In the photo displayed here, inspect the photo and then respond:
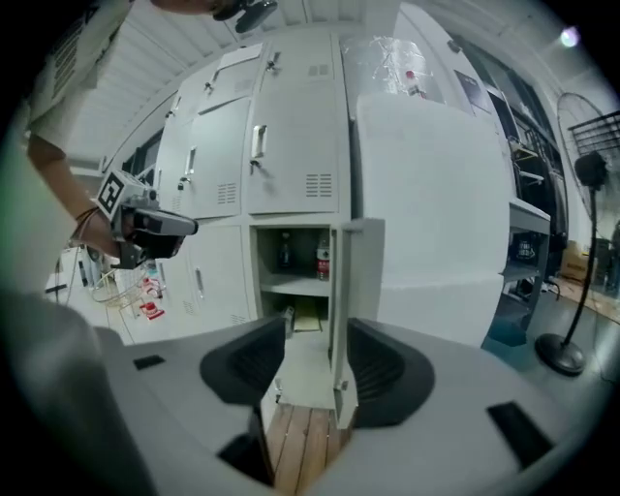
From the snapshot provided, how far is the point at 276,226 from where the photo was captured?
1.347 ft

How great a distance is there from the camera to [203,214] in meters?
0.420

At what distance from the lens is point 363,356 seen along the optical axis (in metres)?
0.074

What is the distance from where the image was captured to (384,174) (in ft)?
0.947

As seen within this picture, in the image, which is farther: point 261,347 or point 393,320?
point 393,320

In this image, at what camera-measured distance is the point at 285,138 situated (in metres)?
0.358

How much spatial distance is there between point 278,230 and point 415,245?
55.0 cm

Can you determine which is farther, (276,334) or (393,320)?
(393,320)

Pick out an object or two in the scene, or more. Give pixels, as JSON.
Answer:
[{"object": "standing fan", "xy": [590, 170]}]

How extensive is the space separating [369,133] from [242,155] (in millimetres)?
365

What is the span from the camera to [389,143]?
0.904ft

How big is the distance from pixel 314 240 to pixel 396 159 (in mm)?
511

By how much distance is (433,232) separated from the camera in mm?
288

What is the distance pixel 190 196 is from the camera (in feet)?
1.369

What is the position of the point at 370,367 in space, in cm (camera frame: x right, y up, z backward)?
(3.2, -6.9, -6.7)

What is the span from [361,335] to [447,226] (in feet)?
1.215

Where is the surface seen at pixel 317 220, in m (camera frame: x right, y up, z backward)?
(0.007, 0.069, -0.378)

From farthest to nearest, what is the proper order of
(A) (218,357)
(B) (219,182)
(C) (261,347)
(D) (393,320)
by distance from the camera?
(B) (219,182)
(D) (393,320)
(C) (261,347)
(A) (218,357)
